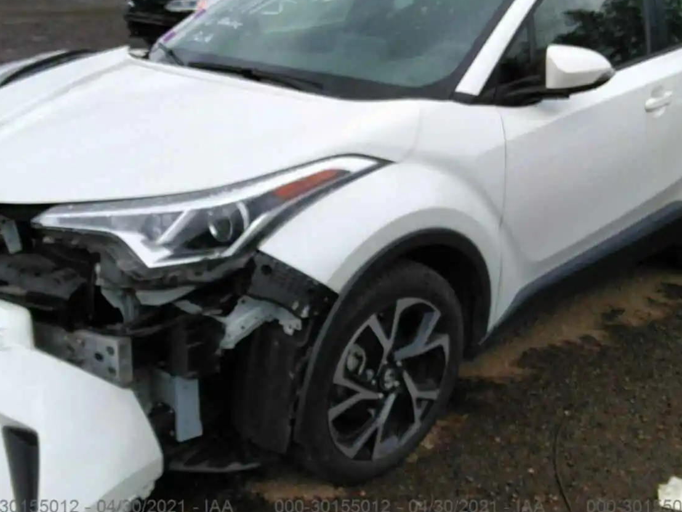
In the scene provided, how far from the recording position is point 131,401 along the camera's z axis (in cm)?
242

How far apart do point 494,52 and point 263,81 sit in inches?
32.2

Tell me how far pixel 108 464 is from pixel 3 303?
1.83 feet

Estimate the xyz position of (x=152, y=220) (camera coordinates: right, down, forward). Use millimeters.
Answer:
(-514, -97, 2372)

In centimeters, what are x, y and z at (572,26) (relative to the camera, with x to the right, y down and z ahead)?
(90, -90, 359)

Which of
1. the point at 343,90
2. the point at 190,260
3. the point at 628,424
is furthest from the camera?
the point at 628,424

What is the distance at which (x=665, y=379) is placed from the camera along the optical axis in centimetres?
394

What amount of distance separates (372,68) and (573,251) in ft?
3.90

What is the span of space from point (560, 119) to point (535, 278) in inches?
24.2

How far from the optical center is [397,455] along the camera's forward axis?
10.1 feet

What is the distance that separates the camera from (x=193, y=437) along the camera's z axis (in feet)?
8.53

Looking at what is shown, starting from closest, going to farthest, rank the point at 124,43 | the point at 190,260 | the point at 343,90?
1. the point at 190,260
2. the point at 343,90
3. the point at 124,43

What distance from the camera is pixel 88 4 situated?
63.6ft

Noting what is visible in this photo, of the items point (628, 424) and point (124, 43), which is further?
point (124, 43)

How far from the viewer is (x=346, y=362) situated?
109 inches

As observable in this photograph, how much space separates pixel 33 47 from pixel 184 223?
11.2 metres

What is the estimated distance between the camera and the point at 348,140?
273 centimetres

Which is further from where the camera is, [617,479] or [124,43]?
[124,43]

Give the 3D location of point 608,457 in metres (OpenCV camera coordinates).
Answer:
(0.98, 0.75, 3.34)

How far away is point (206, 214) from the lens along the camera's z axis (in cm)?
239

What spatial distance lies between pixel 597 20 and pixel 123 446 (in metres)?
2.61

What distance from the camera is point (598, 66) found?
310 centimetres

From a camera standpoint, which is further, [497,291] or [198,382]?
[497,291]
